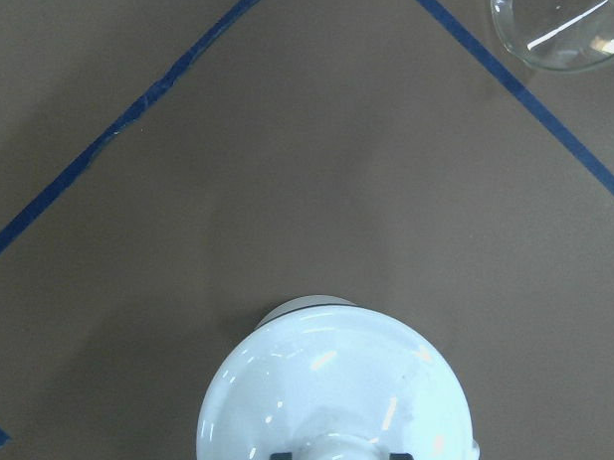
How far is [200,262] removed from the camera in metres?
0.298

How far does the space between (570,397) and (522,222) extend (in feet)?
0.396

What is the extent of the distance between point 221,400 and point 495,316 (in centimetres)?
19.7

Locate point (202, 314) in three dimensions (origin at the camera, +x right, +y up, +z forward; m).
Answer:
(-0.067, -0.054, 0.297)

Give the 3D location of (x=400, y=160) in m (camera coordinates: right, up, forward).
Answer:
(0.062, 0.046, 0.304)

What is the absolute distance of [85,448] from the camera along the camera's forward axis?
0.957 ft

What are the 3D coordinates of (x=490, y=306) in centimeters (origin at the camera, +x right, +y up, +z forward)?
(12.0, -5.0, 30.3)

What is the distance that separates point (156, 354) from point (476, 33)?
0.298 metres

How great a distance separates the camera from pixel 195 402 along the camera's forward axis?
11.60 inches

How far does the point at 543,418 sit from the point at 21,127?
15.34 inches

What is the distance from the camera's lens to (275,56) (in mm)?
304

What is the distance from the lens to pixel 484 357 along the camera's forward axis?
302 millimetres

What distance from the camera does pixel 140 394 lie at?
11.57 inches

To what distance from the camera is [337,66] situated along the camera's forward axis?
305 mm

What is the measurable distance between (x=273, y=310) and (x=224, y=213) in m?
0.071

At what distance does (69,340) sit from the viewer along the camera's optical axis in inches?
11.55

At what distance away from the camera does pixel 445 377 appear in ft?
0.610

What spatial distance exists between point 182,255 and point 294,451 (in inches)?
6.49
